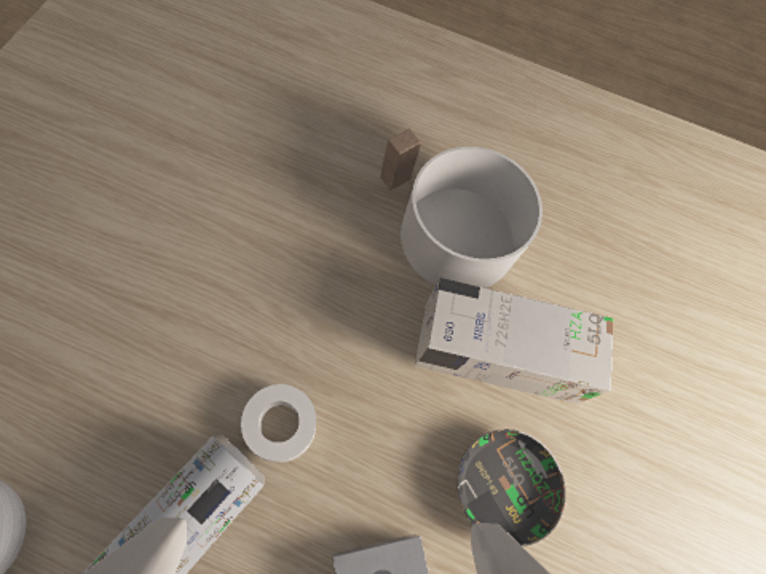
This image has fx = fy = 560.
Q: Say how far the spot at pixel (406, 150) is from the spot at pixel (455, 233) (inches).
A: 3.8
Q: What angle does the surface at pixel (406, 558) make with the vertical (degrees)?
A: 90
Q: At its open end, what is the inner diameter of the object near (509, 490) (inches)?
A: 3.2
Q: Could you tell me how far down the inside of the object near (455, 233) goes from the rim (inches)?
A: 2.7
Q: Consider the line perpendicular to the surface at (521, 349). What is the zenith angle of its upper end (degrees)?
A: 0
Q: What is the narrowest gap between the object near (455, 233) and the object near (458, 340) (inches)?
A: 0.7
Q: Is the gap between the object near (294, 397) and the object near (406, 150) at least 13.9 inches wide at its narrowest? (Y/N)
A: N
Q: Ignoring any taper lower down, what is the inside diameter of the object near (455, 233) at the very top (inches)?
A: 4.2
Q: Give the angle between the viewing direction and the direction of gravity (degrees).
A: 22
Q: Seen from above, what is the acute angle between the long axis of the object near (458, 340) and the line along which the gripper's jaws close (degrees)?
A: 11
